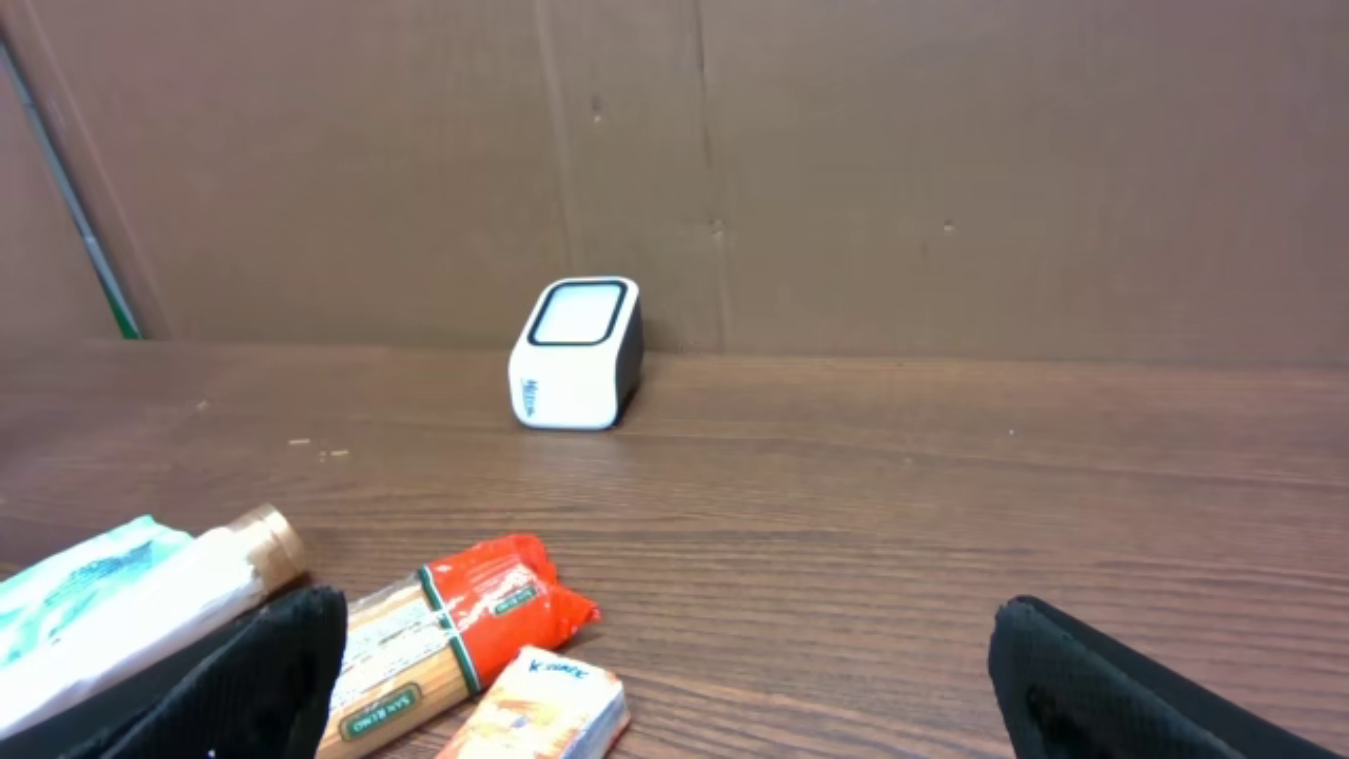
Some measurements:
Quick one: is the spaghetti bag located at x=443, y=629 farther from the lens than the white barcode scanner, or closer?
Closer.
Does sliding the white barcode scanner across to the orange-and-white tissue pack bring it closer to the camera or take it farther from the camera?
Closer.
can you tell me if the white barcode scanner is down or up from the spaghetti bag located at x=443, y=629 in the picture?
Up.
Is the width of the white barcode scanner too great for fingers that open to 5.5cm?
Yep.
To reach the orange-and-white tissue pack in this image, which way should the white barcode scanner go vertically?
Down.
